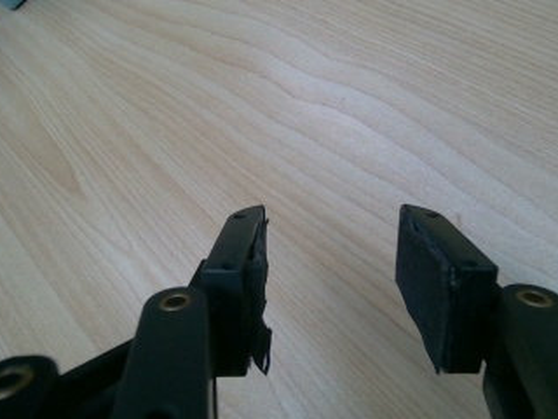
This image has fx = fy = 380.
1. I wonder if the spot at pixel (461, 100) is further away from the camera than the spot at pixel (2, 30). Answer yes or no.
no
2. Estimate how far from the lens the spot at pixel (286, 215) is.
The depth is 16.5 cm.
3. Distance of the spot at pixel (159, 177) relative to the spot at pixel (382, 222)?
11.0 cm
